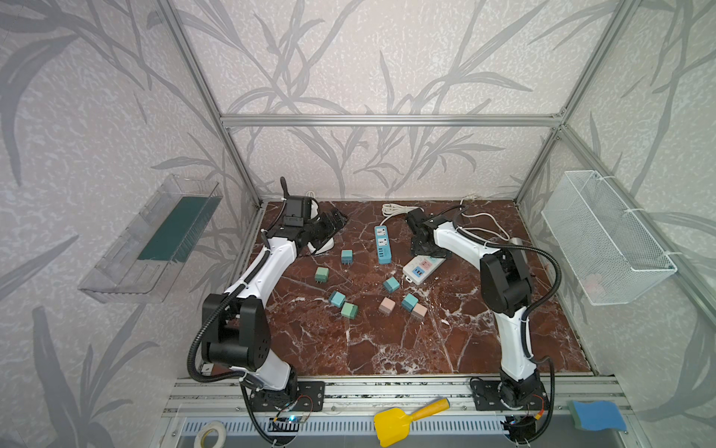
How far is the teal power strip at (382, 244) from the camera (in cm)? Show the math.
Physical size ≈ 16.7 cm
Opposite edges: (379, 224), (385, 264)
Size in pixels = √((385 − 379)² + (264 − 224)²) = 40 px
Focal length ≈ 270 px
Distance = focal length × physical size / size in pixels = 270 × 16.7 / 40 = 112.7 cm
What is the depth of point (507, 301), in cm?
56.3
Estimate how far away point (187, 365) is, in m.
0.401
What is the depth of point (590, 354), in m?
0.876
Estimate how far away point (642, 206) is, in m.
0.707
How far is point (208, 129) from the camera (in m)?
0.939
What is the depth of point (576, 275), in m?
0.780
